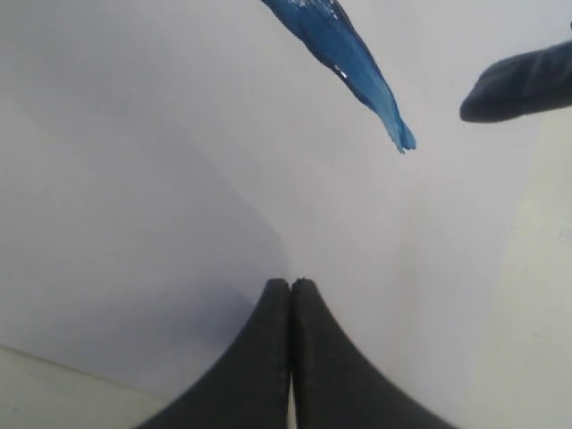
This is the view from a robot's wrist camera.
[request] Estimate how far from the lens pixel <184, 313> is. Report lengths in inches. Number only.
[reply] 4.7
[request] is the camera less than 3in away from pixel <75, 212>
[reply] No.
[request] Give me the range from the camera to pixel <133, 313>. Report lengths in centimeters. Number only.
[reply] 11.5
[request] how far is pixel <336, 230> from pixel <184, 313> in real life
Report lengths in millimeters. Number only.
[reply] 54
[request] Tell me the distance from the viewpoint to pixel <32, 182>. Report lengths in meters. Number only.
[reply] 0.109
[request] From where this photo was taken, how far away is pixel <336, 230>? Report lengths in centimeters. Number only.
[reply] 14.3
